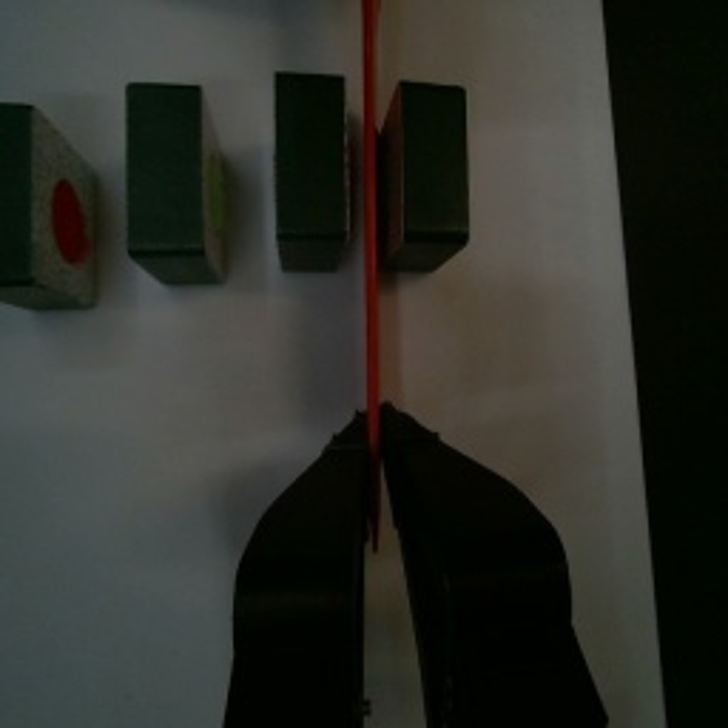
What's the 3D distance the sushi @ [308, 172] to the white cutting board @ [172, 456], in centimetres? Answer: 8.4 centimetres
Depth of the spot at [493, 226] from the viewer, in centimetres? Answer: 15.8 centimetres
Where along the depth axis is the white cutting board @ [172, 456], counting from the camera, in centimetres? Answer: 14.5 centimetres
How far is the spot at [493, 160] located from the spot at [493, 226], in centimetres? Answer: 1.8 centimetres
Check which of the spot at [356, 459] and the spot at [493, 160] is farther from the camera. Answer: the spot at [493, 160]
distance from camera to the sushi @ [308, 172], in centimetres? Answer: 11.3 centimetres
What's the distance from my viewpoint to the spot at [302, 456], in centimetres? Answer: 14.8 centimetres
What's the straight distance from the spot at [226, 410] over to the spot at [607, 189], in centimetres? Answer: 15.0 centimetres
